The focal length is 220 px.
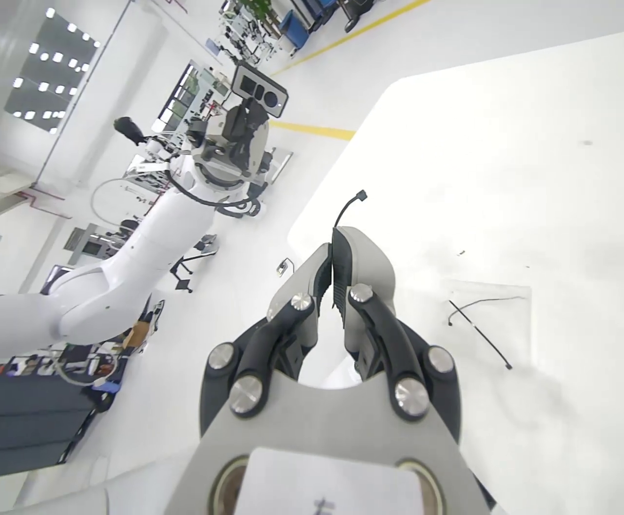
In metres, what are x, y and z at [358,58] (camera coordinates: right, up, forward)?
(0.318, 2.126, 2.533)

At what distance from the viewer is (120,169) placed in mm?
5294

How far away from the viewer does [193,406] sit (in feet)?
6.367

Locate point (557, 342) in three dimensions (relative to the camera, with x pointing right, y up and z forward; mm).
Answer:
(246, -110, 236)

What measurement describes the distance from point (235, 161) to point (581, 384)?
461 millimetres

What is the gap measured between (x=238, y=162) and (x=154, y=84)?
7222mm

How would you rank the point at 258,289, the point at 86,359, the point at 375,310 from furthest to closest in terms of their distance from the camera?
1. the point at 86,359
2. the point at 258,289
3. the point at 375,310

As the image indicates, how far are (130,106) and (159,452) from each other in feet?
21.804

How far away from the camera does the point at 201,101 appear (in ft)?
17.794

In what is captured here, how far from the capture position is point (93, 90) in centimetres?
465.9

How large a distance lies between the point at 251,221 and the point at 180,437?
215.8cm

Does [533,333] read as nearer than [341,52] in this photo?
Yes

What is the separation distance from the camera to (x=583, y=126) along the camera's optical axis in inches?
11.70

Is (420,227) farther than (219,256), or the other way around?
(219,256)

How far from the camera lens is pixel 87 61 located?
4.502 meters

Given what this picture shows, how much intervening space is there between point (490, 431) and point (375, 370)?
0.956 feet

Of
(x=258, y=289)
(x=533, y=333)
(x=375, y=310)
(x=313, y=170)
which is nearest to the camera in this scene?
(x=375, y=310)

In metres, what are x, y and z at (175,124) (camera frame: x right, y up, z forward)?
(-3.829, 2.863, 5.345)

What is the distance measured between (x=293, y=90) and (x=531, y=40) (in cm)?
338.3

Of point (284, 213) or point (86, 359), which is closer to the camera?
point (284, 213)

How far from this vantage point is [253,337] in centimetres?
7.3

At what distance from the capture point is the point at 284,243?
202.2cm

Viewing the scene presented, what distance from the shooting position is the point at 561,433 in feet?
0.690
